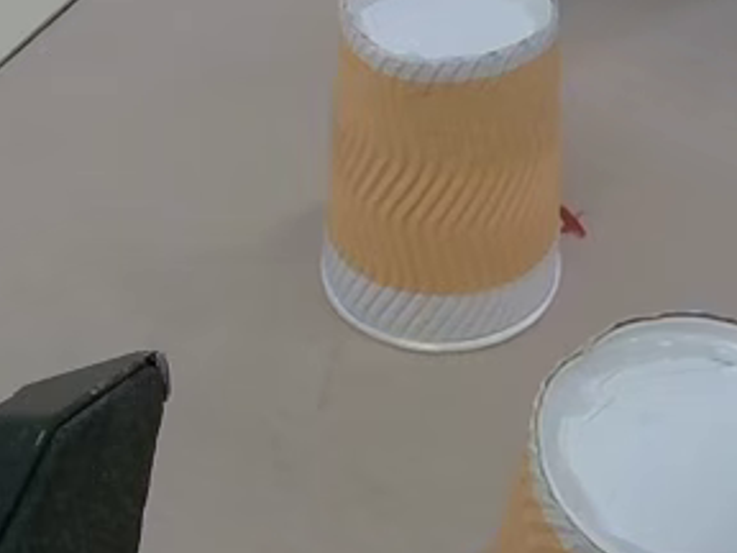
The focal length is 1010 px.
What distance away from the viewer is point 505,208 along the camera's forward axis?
0.248 metres

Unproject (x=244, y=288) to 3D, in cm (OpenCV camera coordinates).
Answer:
(-3.5, 0.3, 29.3)

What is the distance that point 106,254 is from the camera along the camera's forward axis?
0.307 m

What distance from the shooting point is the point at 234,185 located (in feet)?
1.075

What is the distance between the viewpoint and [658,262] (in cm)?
29.4

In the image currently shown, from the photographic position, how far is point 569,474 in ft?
0.468

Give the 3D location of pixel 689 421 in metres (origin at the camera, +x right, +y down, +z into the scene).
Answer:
(0.048, 0.022, 0.149)

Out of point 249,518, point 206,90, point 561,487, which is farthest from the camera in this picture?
point 206,90

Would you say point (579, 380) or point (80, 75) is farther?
point (80, 75)

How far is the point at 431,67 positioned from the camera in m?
0.223

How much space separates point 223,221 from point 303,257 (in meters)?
0.031

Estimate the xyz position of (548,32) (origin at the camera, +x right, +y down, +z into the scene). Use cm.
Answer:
(4.2, -5.6, 23.4)

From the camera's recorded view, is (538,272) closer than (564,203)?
Yes

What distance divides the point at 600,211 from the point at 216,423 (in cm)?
13.5

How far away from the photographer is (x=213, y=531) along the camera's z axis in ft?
0.770

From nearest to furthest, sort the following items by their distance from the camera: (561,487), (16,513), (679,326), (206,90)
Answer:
(16,513)
(561,487)
(679,326)
(206,90)

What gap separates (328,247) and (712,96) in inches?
6.35

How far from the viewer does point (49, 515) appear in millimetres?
73

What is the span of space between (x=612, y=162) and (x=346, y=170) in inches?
4.56

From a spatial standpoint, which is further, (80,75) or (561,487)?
(80,75)

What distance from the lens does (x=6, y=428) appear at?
0.078 m

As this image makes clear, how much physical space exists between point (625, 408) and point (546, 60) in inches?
4.33
